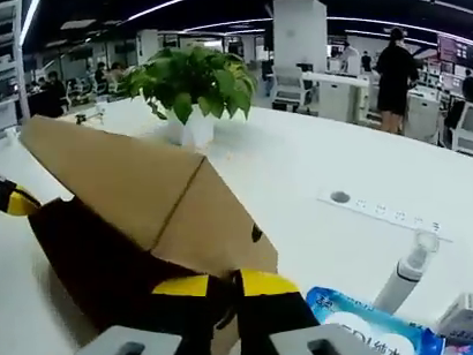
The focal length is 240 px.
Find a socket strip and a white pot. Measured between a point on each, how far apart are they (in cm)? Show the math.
Socket strip: pixel (381, 212), depth ≈ 37.6 cm
White pot: pixel (196, 133), depth ≈ 69.8 cm
Difference across the image ≈ 41.2 cm
Depth difference = 69.8 - 37.6 = 32.2 cm
Total distance = √(difference across the image² + depth difference²) = √(41.2² + 32.2²) = 52.3 cm
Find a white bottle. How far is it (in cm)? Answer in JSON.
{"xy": [410, 270], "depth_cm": 15.9}
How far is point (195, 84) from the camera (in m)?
0.605
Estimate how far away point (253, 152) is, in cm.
65.4
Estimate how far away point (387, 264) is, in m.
0.267
